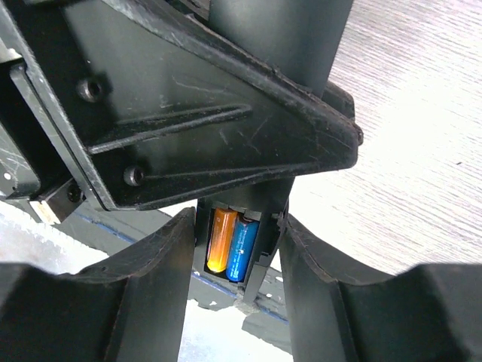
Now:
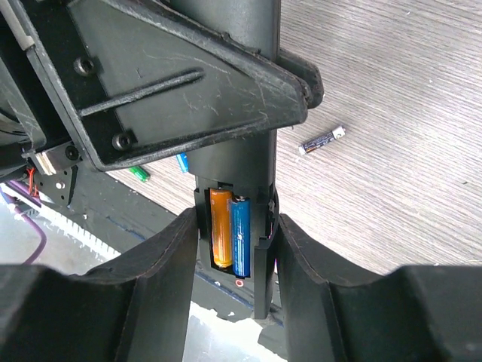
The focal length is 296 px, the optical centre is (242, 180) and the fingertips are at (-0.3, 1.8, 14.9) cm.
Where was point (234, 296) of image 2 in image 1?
[215, 286]
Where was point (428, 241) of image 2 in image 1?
[418, 224]
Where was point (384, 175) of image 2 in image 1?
[374, 157]
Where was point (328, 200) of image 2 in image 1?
[315, 184]
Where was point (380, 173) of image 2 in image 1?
[371, 155]
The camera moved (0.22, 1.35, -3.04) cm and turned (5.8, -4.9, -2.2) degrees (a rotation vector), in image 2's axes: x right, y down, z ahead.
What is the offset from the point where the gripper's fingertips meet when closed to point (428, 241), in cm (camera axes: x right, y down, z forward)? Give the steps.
Match in image 1: (418, 224)
Lens distortion: small
Without the rotation = (418, 224) rotated by (-5.8, 4.9, 2.2) degrees = (456, 267)
Parallax in x = 456 − 428 = 28 px
Pixels from centre = 456 − 242 = 214 px
Depth = (focal length × move right − pixels from centre × move ahead) ÷ parallax = (296 × 0.22 − 214 × (-3.04)) ÷ 28 = (65.12 − (-650.56)) ÷ 28 = 715.68 ÷ 28 = 25.6 cm
Right of the camera ≈ 16.4 cm
Down from the camera ≈ 5.3 cm
Offset = (right, down, depth) − fingertips = (16.4, 5.3, 25.6) − (-0.3, 1.8, 14.9) = (16.7, 3.5, 10.7) cm
Would closing now pinch that exact spot? no
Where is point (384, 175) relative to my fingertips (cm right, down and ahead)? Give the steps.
Match in image 1: (374, 157)
Lens distortion: small
Without the rotation = (374, 157) rotated by (-5.8, 4.9, 2.2) degrees = (406, 192)
Parallax in x = 406 − 384 = 22 px
Pixels from centre = 406 − 242 = 164 px
Depth = (focal length × move right − pixels from centre × move ahead) ÷ parallax = (296 × 0.22 − 164 × (-3.04)) ÷ 22 = (65.12 − (-498.56)) ÷ 22 = 563.68 ÷ 22 = 25.6 cm
Right of the camera = (x − centre x) × depth ÷ focal length = (384 − 242) × 25.6 ÷ 296 = 12.3 cm
Down from the camera = (y − centre y) × depth ÷ focal length = (175 − 180) × 25.6 ÷ 296 = -0.4 cm
Offset = (right, down, depth) − fingertips = (12.3, -0.4, 25.6) − (-0.3, 1.8, 14.9) = (12.6, -2.2, 10.7) cm
Would closing now pinch that exact spot? no
